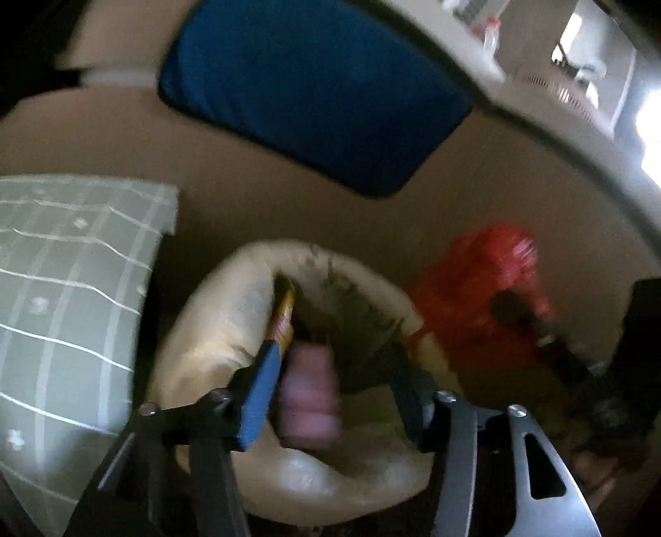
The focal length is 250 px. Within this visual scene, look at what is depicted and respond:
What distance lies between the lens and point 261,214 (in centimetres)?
33.6

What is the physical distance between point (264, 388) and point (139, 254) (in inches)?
7.44

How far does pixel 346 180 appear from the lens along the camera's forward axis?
1.087ft

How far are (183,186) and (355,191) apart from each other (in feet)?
0.782

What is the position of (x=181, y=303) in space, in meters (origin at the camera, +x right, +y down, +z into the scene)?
(-0.274, 0.045, 0.407)

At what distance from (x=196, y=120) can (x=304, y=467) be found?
12.60 inches

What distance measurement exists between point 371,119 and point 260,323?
269mm

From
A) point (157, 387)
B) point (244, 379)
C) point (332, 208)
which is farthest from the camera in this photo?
point (332, 208)

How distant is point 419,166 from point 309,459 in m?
0.383

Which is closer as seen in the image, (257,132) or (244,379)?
(244,379)

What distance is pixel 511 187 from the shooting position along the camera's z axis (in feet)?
0.861

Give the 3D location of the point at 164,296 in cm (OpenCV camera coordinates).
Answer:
(-29.6, 3.2, 38.0)

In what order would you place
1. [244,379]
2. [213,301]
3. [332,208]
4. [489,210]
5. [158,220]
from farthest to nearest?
[332,208] → [489,210] → [158,220] → [213,301] → [244,379]

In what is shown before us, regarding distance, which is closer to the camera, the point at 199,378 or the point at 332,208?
the point at 199,378

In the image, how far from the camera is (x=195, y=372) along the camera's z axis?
0.114 meters

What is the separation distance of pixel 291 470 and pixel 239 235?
0.316 metres

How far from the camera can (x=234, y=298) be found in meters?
0.157

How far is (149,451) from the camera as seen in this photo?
47 millimetres

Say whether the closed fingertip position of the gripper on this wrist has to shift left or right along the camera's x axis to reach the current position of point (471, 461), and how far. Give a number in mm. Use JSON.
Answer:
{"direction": "right", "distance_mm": 37}

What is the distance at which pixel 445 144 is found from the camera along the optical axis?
31.9 centimetres

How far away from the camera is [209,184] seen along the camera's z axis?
0.905 ft

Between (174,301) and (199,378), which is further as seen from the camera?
(174,301)

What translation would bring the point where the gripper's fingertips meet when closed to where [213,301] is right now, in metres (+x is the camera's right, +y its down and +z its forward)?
(-0.073, -0.020, 0.016)

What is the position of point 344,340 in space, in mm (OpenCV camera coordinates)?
(15, 71, 287)

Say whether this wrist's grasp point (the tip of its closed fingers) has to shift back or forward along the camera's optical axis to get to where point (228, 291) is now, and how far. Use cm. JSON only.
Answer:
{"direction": "forward", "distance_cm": 2.8}

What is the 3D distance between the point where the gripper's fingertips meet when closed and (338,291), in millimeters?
138

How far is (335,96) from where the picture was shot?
23.4cm
